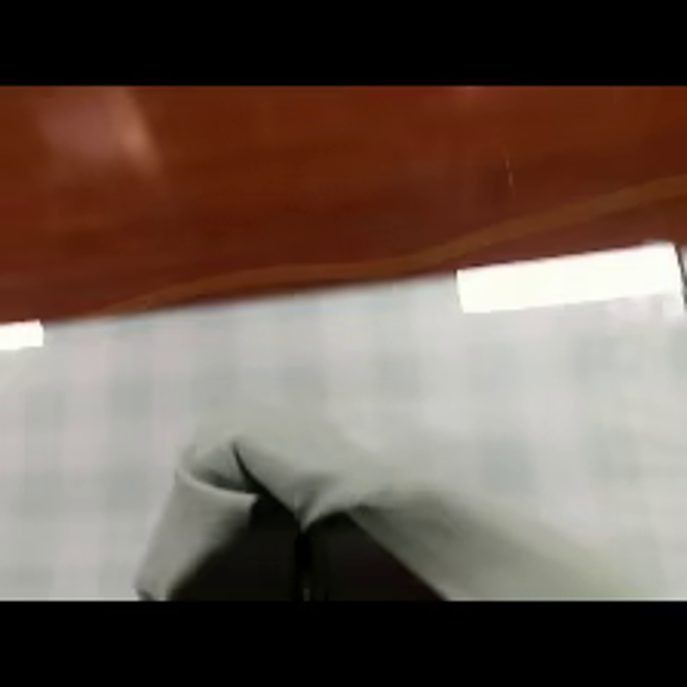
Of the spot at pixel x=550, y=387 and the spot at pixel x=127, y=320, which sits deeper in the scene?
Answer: The spot at pixel x=127, y=320.
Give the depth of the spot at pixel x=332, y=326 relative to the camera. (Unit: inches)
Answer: 23.9 in.
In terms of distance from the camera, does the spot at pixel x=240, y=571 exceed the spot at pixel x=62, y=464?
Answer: No.
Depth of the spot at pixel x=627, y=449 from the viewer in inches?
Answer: 20.8 in.
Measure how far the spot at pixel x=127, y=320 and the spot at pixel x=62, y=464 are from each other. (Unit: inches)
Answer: 5.5 in.
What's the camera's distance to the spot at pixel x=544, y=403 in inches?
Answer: 21.8 in.
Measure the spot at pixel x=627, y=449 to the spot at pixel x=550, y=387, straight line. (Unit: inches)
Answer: 2.8 in.
